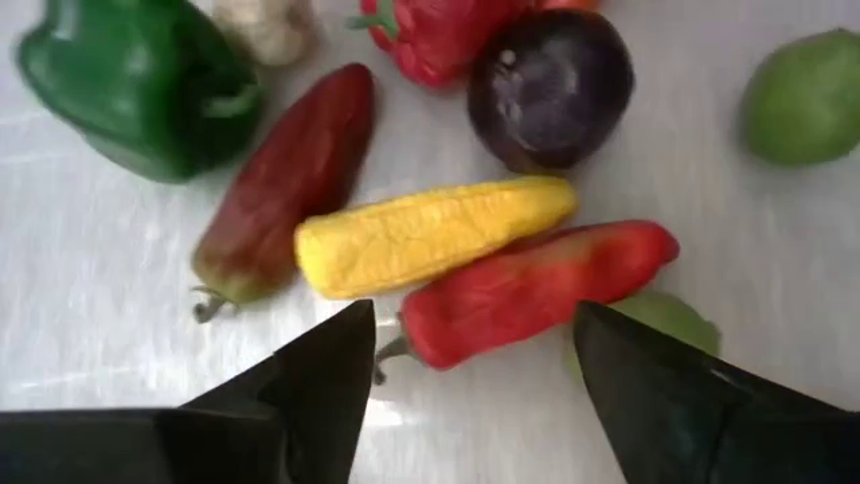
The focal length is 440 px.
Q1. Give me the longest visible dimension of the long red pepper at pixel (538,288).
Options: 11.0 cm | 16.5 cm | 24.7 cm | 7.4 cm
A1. 11.0 cm

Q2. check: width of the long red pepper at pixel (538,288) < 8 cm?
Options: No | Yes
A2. Yes

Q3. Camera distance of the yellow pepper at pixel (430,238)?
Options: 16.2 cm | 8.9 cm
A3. 16.2 cm

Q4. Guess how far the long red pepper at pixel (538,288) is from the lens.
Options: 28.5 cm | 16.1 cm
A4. 16.1 cm

